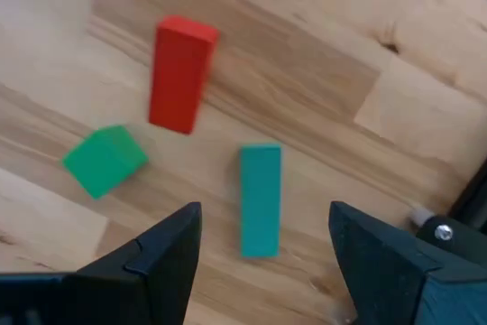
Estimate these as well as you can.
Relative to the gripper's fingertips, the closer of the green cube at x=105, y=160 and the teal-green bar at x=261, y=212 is the teal-green bar.
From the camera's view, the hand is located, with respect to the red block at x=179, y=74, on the right.
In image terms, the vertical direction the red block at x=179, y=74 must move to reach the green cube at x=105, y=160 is down.
